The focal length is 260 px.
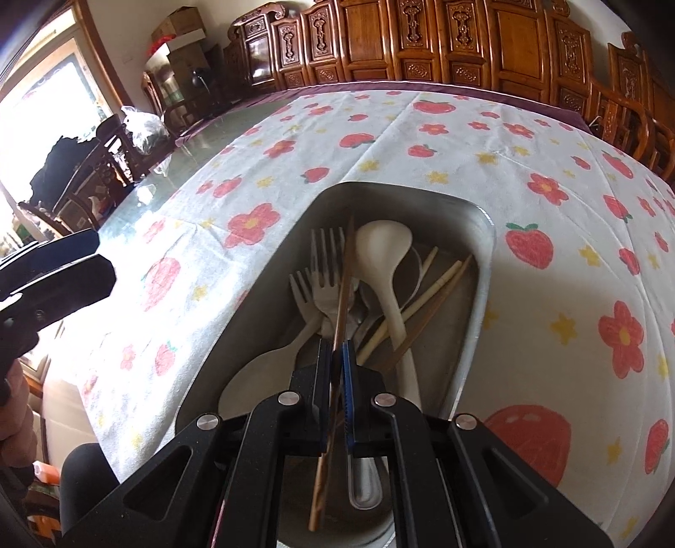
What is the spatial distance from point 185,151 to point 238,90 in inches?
49.00

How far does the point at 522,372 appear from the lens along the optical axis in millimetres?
129

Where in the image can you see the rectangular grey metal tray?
(485,270)

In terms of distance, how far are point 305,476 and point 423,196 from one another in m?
0.195

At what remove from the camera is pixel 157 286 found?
25.7cm

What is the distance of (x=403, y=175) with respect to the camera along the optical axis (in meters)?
0.260

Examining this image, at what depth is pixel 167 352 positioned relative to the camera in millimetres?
200

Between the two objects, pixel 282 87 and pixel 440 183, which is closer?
pixel 440 183

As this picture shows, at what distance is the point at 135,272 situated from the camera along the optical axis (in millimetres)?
292

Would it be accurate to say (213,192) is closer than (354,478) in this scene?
No

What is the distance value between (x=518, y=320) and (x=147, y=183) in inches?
31.81

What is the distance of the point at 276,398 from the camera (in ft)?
0.256

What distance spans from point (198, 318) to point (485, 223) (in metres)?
0.241

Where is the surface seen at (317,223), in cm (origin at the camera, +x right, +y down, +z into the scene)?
(-1.4, -4.4, 18.2)

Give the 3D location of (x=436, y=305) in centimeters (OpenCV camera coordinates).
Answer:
(6.6, 1.4, 16.3)

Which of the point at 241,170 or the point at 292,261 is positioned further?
the point at 241,170

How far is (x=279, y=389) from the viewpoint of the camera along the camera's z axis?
150 mm

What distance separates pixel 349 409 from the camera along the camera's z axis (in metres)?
0.077

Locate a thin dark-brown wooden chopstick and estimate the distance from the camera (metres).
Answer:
(343, 287), 0.161 metres
